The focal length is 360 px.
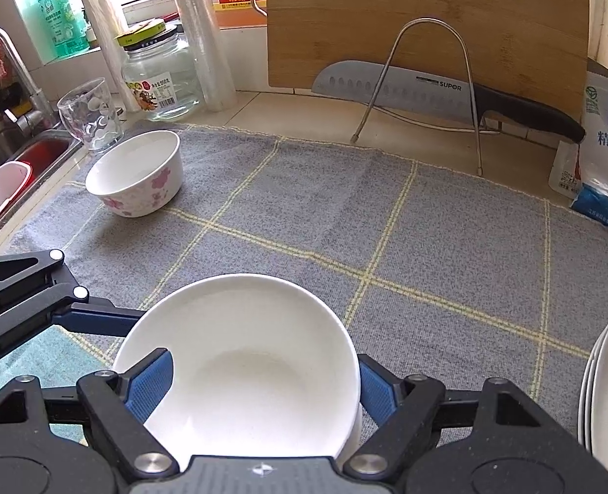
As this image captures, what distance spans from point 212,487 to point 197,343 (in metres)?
0.114

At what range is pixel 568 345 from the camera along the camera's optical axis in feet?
0.720

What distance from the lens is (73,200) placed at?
39.7 centimetres

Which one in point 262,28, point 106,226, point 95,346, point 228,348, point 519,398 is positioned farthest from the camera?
point 262,28

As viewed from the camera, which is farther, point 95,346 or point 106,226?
point 106,226

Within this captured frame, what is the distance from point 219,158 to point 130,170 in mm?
103

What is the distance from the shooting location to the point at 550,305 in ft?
0.800

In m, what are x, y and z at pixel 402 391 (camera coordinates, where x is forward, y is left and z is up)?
(0.095, -0.029, -0.040)

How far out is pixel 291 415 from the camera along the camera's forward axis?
0.143 meters

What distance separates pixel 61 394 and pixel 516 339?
0.272 m

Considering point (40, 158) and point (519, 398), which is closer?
point (519, 398)

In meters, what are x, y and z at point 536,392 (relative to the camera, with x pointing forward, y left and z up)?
(0.202, -0.165, -0.095)

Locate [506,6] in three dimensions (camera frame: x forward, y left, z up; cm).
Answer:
(26.3, -20.8, 24.0)

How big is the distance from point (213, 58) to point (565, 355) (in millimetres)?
513

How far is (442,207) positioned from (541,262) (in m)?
0.106

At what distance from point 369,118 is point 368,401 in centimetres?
39.2

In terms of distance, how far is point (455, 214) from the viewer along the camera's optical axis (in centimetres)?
31.6

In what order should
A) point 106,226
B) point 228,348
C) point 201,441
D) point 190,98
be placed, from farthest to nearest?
point 190,98
point 106,226
point 228,348
point 201,441

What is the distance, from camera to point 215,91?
0.478 m

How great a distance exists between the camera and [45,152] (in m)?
0.578

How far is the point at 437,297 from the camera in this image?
262 mm

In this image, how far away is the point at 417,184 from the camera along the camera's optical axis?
1.137 feet

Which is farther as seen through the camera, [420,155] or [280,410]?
[420,155]
